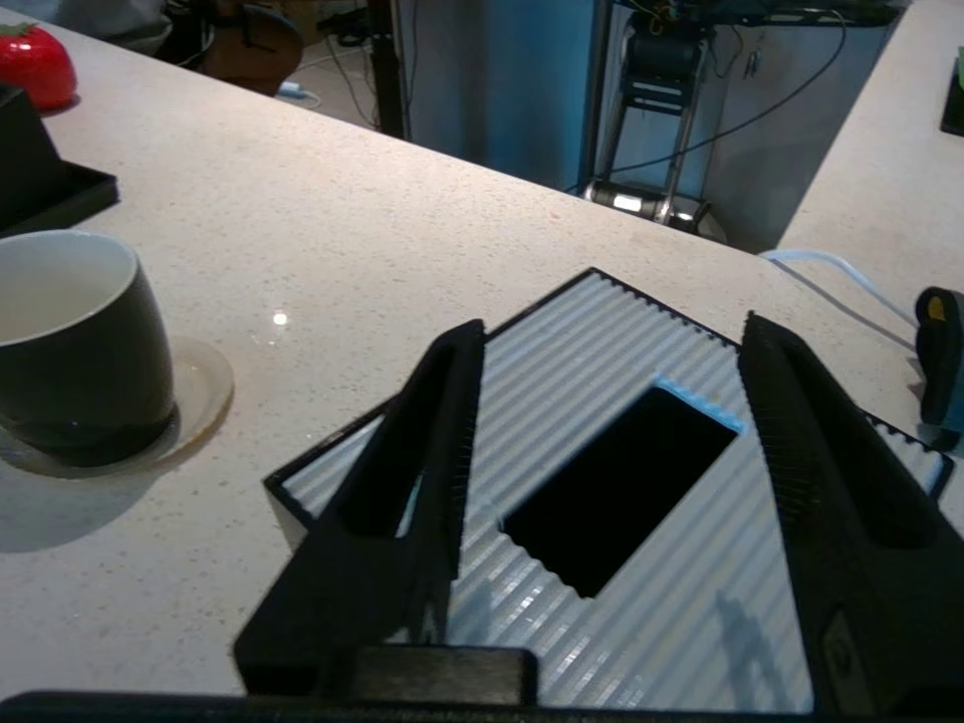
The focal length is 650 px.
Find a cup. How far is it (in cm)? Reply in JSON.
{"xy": [82, 322], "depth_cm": 27.6}
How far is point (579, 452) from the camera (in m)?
0.17
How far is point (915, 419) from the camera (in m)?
0.40
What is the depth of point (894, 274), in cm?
51.9
